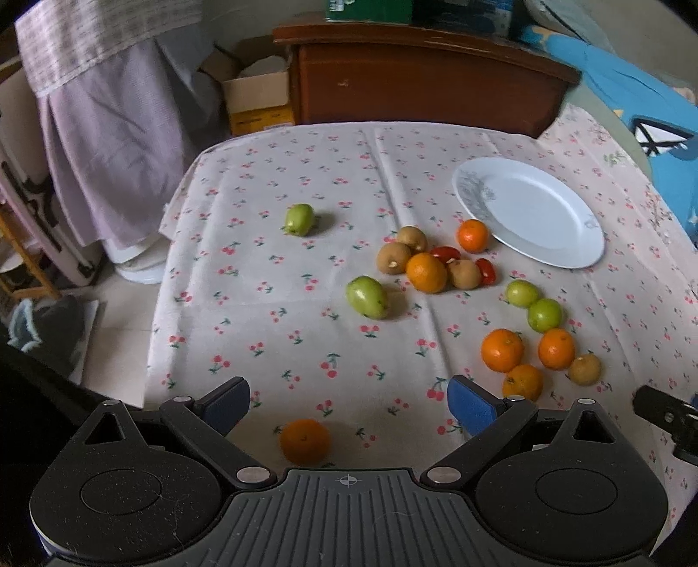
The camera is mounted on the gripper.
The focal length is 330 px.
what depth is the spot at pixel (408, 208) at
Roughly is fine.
The camera depth at the spot at pixel (408, 208) is 33cm.
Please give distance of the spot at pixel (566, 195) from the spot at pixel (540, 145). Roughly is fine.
The Euclidean distance from the spot at pixel (566, 195) to the spot at pixel (540, 145) measures 16cm.
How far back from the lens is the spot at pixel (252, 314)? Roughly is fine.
As far as I can tell, the spot at pixel (252, 314) is 25cm from the camera.
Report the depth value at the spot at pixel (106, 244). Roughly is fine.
From the viewpoint of this photo, the spot at pixel (106, 244) is 60cm away.
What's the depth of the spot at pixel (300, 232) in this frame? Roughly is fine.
The range from the camera to the spot at pixel (300, 232) is 29cm.
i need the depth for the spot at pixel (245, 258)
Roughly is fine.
As far as I can tell, the spot at pixel (245, 258) is 29cm from the camera.
